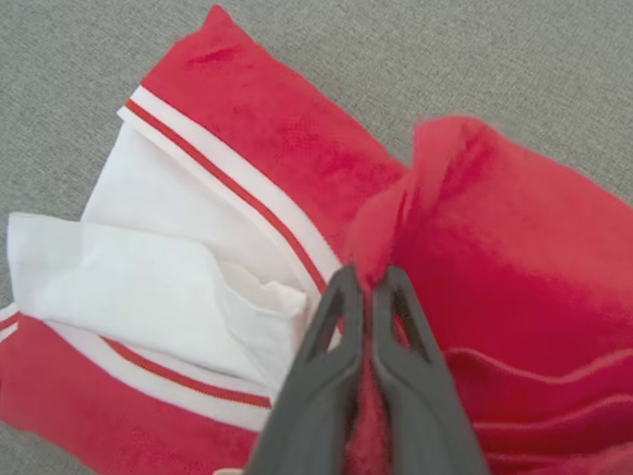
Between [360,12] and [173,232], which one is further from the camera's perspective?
[360,12]

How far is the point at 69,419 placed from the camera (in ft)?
0.647

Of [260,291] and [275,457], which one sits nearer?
[275,457]

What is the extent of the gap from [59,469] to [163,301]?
0.265 feet

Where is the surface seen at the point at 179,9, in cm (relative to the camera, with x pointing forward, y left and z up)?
(25.5, 6.3, 10.6)

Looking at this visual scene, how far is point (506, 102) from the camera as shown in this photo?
226 mm

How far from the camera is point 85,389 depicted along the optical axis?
197 mm

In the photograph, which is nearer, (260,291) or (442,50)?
(260,291)

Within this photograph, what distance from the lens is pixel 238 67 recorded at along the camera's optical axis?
0.208 m

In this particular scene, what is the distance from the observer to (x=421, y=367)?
0.247ft

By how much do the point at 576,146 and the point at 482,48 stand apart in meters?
0.063

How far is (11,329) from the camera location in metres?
0.217

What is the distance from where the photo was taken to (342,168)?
0.642 feet

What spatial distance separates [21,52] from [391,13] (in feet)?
0.558

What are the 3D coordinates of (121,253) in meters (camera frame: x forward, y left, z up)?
(0.190, 0.065, -0.005)

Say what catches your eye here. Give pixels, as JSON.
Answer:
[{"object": "garment", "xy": [562, 270]}]

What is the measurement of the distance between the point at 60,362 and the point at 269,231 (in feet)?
0.285

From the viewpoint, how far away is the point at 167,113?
0.207 metres
